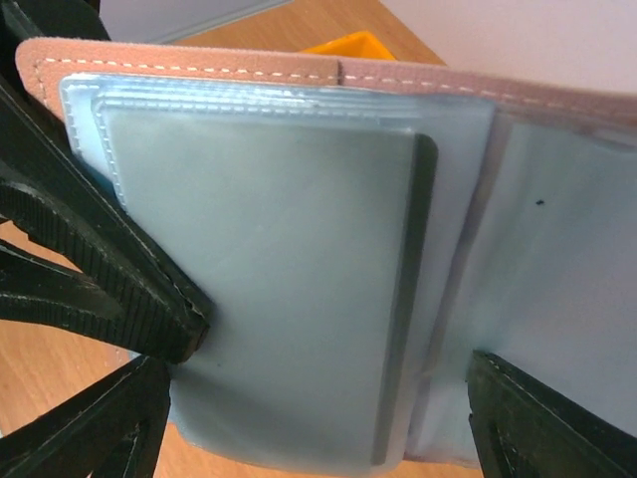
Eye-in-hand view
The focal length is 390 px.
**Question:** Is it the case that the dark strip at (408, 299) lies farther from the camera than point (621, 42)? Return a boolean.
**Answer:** false

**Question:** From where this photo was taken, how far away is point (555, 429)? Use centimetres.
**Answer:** About 6.1 centimetres.

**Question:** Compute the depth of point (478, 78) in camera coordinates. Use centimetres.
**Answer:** Somewhere near 5.9 centimetres.

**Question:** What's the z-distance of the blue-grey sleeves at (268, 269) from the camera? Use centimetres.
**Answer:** Looks like 7.5 centimetres.

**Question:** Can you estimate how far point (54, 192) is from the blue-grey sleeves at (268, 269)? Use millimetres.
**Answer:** They're about 39 millimetres apart.

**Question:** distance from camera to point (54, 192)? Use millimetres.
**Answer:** Estimated at 65 millimetres.

